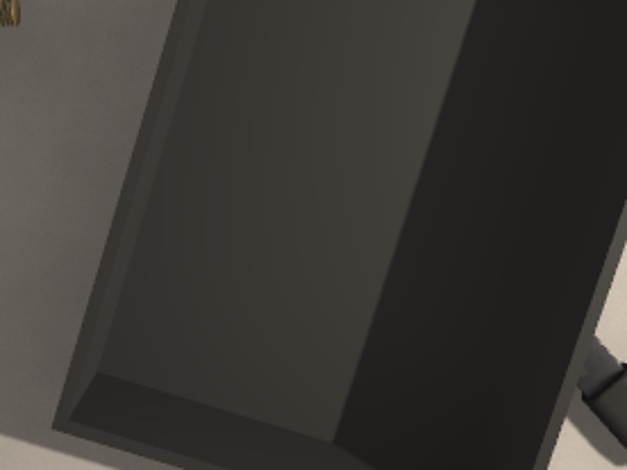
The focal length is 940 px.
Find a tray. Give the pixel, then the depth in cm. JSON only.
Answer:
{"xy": [400, 126], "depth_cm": 24.2}

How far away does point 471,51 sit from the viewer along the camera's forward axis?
24.0 centimetres

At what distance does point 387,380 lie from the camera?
25.1 cm

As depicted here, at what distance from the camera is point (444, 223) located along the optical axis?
246mm

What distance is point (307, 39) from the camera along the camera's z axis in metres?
0.237

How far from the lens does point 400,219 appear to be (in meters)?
0.245

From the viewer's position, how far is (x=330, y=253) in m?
0.246

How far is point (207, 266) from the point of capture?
0.802 feet

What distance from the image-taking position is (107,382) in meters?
0.241

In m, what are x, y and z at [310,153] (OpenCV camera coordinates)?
(-0.001, -0.021, 0.241)
